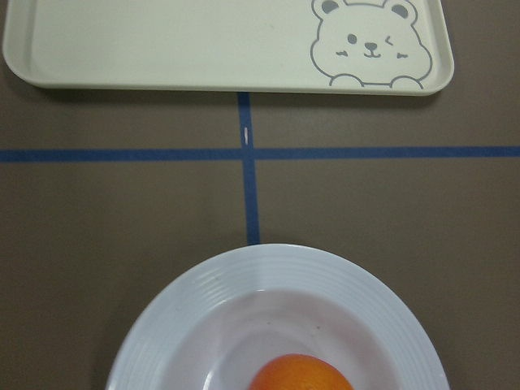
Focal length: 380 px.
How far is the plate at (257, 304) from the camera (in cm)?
24.9
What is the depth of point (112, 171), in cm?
29.4
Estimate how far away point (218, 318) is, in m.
0.247
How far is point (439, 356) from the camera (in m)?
0.284
